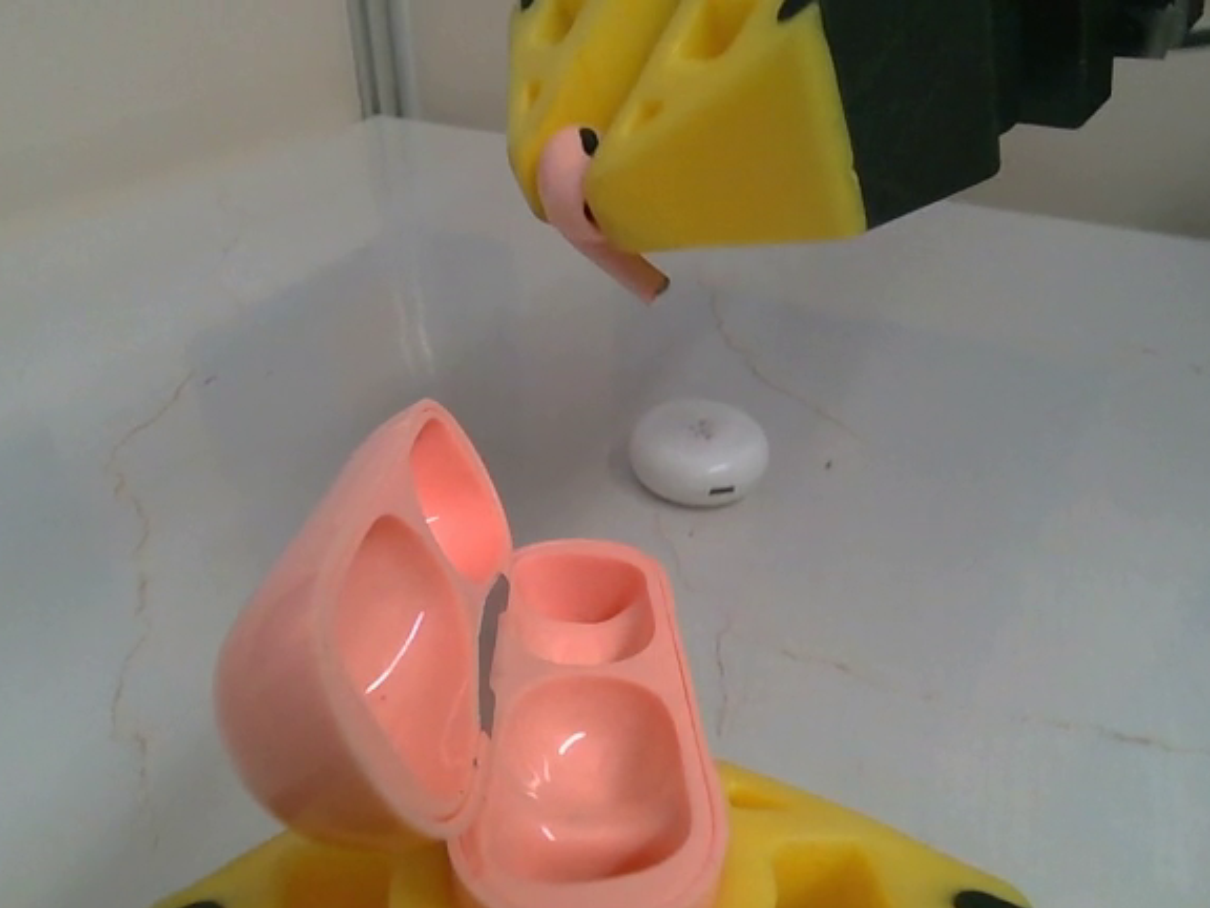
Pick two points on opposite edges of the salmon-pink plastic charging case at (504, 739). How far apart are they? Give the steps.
Real span ≈ 4.1 cm
Edges: (272, 572), (715, 892)
Span in the image = √((715 − 272)² + (892 − 572)²) = 546 px
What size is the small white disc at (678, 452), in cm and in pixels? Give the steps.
Real span ≈ 4.8 cm
Edges: (629, 452), (767, 452)
Span in the image = 767 − 629 = 138 px
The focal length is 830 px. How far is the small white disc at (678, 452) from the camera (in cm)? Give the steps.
Distance = focal length × real span ÷ span in the image = 830 × 4.8 ÷ 138 = 28.9 cm
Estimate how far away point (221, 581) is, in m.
0.26
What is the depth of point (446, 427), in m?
0.09
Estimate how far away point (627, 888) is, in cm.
6.0
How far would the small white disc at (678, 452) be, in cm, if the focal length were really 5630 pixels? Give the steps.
Distance = focal length × real span ÷ span in the image = 5630 × 4.8 ÷ 138 = 195.8 cm
